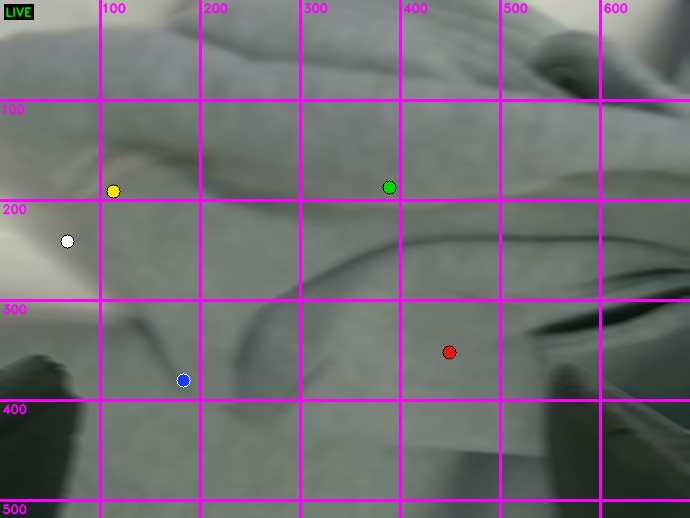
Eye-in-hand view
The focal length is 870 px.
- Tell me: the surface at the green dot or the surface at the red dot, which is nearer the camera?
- It's the surface at the green dot.
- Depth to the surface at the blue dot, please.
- Around 34.1 cm.
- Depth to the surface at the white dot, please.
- Roughly 32.7 cm.
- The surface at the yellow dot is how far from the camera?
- Roughly 26.8 cm from the viewpoint.
